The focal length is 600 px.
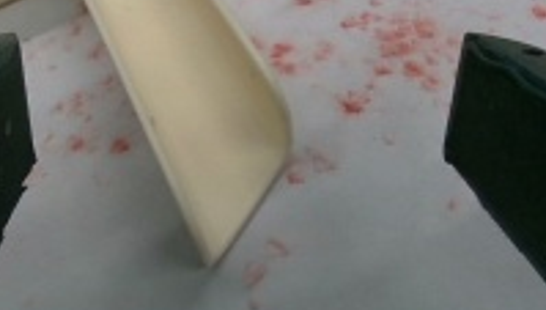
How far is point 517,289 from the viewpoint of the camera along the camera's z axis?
120 millimetres

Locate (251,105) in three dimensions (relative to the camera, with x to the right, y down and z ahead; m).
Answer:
(-0.005, -0.011, 0.135)

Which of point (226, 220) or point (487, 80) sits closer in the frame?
point (487, 80)

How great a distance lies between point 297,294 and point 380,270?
1.7 cm

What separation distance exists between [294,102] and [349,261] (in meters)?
0.037

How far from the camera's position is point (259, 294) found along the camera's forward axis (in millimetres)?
120

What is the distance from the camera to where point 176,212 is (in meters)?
0.126

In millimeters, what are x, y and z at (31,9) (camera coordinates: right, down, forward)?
(-62, -38, 146)

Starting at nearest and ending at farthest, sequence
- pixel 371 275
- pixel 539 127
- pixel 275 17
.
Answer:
pixel 539 127
pixel 371 275
pixel 275 17

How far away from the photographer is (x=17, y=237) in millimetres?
124

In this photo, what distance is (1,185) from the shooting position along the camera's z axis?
0.298ft

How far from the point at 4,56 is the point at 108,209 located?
45 millimetres

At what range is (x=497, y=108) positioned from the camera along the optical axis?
93 millimetres

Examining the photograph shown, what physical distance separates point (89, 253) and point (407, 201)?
6.7 cm

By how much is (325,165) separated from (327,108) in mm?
14

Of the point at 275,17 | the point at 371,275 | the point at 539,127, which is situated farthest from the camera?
the point at 275,17

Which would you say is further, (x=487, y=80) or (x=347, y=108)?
(x=347, y=108)

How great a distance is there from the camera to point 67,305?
0.390 ft

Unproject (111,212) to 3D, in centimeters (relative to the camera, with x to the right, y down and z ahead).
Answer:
(-3.5, 1.2, 12.6)

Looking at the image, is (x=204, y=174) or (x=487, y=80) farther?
(x=204, y=174)

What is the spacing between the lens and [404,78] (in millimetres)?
137

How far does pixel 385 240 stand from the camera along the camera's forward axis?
0.124m
